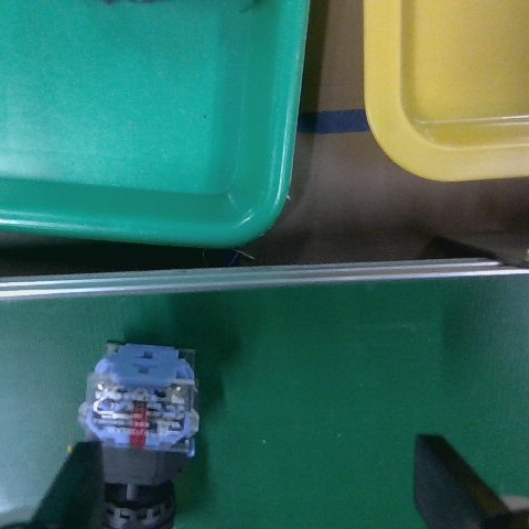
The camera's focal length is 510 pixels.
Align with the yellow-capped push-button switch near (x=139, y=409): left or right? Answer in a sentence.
In this image, the yellow-capped push-button switch near (x=139, y=409) sits on the gripper's left.
